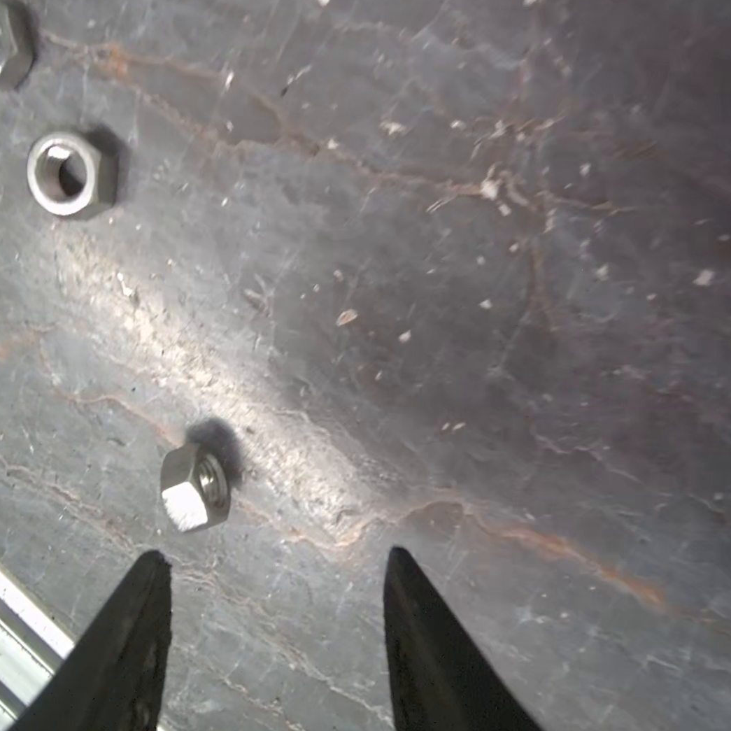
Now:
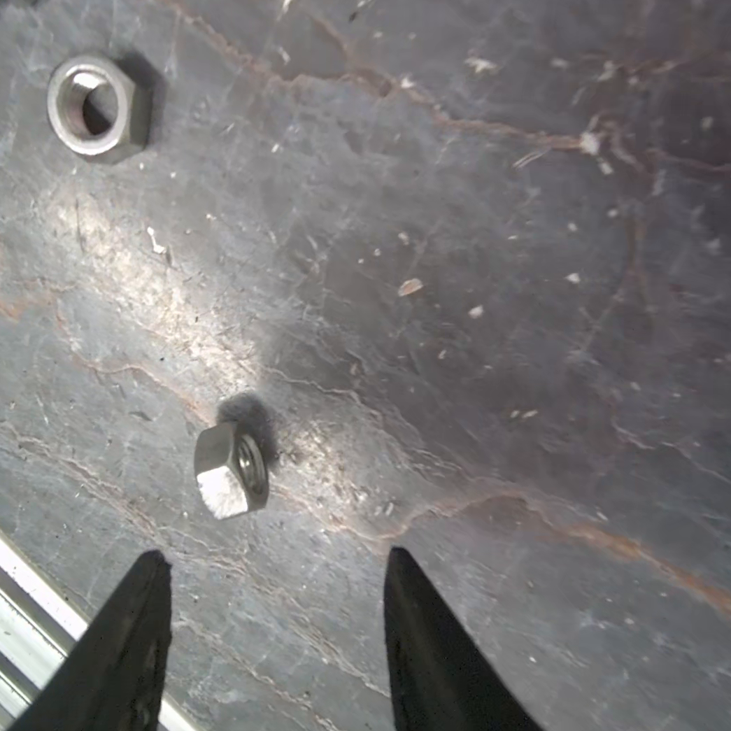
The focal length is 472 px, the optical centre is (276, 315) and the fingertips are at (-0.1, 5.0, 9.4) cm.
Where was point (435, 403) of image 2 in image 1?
[376, 420]
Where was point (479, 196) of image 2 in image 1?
[400, 237]
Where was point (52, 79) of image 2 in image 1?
[31, 152]
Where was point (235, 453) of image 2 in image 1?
[196, 470]
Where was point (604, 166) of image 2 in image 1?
[503, 208]
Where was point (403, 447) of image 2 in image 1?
[350, 461]
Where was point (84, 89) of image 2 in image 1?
[58, 160]
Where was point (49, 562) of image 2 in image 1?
[36, 582]
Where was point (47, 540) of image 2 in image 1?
[34, 561]
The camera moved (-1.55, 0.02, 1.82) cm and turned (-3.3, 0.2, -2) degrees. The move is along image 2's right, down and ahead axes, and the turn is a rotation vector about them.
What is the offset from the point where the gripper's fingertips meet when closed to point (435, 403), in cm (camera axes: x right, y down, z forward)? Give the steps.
In image 1: (376, 420)
Lens distortion: small
Without the rotation = (376, 420) rotated by (3.3, -0.2, 2) degrees = (370, 395)
Parallax in x = 370 - 435 = -65 px
Pixels from centre = 370 - 276 = 94 px
Depth = (focal length * move right - pixels from centre * move ahead) / parallax = (472 * (-1.55) - 94 * 1.82) / (-65) = (-731.6 - 171.08) / (-65) = -902.68 / (-65) = 13.9 cm
Right of the camera ~ 4.7 cm
Down from the camera ~ 2.4 cm
From the fingertips = (right, down, depth) - fingertips = (4.7, 2.4, 13.9) - (-0.1, 5.0, 9.4) = (4.8, -2.6, 4.5) cm
Is that point where the fingertips would close? no
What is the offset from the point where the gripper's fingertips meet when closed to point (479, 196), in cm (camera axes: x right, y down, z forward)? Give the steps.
In image 1: (400, 237)
Lens distortion: small
Without the rotation = (400, 237) rotated by (3.3, -0.2, 2) degrees = (403, 213)
Parallax in x = 403 - 479 = -76 px
Pixels from centre = 403 - 276 = 127 px
Depth = (focal length * move right - pixels from centre * move ahead) / parallax = (472 * (-1.55) - 127 * 1.82) / (-76) = (-731.6 - 231.14) / (-76) = -962.74 / (-76) = 12.7 cm
Right of the camera ~ 5.5 cm
Down from the camera ~ -3.0 cm
From the fingertips = (right, down, depth) - fingertips = (5.5, -3.0, 12.7) - (-0.1, 5.0, 9.4) = (5.6, -8.0, 3.3) cm
Is that point where the fingertips would close? no
